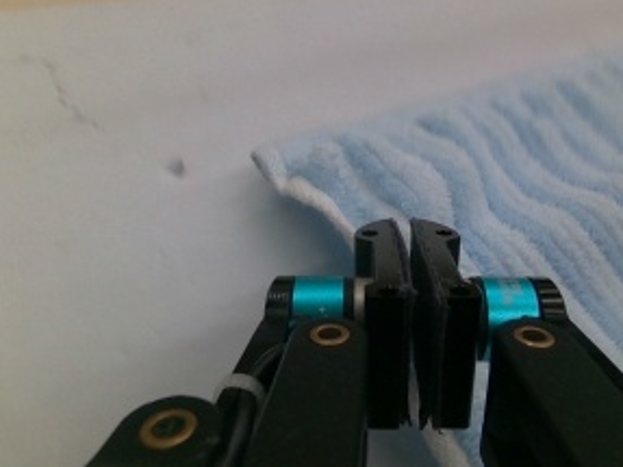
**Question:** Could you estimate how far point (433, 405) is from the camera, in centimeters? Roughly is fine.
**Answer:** 8 cm.

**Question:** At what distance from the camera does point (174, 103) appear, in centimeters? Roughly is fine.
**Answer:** 16 cm.

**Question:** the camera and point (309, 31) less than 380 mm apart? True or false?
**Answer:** True.

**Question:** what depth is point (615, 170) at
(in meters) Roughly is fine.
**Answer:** 0.16 m.

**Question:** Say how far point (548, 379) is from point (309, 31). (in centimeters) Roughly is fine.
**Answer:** 17 cm.

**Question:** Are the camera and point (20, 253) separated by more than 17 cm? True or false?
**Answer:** False.

